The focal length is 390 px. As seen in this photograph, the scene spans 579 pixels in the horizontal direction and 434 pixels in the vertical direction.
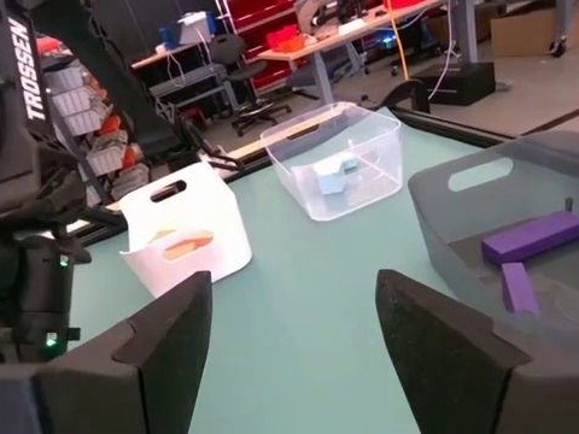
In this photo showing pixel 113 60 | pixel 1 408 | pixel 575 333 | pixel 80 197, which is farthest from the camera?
pixel 113 60

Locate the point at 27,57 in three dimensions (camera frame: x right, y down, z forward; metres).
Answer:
(-0.235, -0.143, 0.328)

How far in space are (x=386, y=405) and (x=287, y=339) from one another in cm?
10.1

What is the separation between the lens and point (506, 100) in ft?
8.811

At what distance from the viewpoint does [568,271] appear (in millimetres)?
314

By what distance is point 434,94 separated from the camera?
117.87 inches

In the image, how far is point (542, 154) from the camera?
0.346m

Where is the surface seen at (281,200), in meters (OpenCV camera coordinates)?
(-0.013, -0.023, 0.559)

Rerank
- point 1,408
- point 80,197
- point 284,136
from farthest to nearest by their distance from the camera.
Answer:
point 284,136, point 80,197, point 1,408

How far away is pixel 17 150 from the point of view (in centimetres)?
29.3

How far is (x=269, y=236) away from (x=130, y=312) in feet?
0.613

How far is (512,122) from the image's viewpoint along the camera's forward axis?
2397mm

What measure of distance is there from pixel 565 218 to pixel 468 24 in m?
3.054

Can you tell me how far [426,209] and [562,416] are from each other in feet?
1.024

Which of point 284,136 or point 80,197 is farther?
point 284,136

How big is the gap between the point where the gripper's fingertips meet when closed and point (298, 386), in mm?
214

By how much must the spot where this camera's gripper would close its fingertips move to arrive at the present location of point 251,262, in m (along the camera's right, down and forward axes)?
(-0.046, 0.033, 0.343)

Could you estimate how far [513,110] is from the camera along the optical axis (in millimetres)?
2530

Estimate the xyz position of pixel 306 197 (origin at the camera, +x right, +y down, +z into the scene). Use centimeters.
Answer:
(1.9, -2.3, 46.3)

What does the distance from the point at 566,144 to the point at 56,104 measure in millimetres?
2691

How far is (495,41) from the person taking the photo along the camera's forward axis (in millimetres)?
3306

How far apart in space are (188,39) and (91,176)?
1.884 metres

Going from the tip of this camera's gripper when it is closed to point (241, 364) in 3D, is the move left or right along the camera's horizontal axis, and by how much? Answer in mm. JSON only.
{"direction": "left", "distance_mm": 41}

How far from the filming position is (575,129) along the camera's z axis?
211.4 cm

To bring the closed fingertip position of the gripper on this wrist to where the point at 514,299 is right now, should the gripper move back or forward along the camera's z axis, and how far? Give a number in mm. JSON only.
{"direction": "forward", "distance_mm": 165}

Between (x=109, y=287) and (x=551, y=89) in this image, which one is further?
(x=551, y=89)

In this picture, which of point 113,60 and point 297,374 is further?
point 113,60
